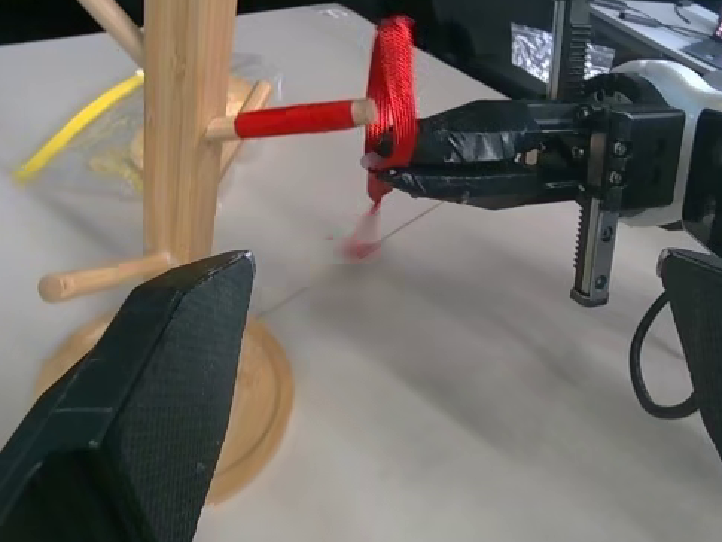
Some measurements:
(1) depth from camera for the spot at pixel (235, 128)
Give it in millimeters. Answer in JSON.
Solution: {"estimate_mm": 203}
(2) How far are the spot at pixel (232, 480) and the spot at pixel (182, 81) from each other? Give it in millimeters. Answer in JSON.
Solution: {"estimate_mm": 190}
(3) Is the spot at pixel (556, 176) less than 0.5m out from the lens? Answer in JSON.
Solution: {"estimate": true}
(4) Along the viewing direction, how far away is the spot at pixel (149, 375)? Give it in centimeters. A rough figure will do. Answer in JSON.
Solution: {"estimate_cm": 7}
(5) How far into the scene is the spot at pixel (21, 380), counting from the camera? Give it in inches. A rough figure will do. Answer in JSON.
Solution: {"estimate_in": 12}
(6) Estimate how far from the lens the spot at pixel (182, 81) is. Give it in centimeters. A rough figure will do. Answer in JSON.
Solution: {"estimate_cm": 19}
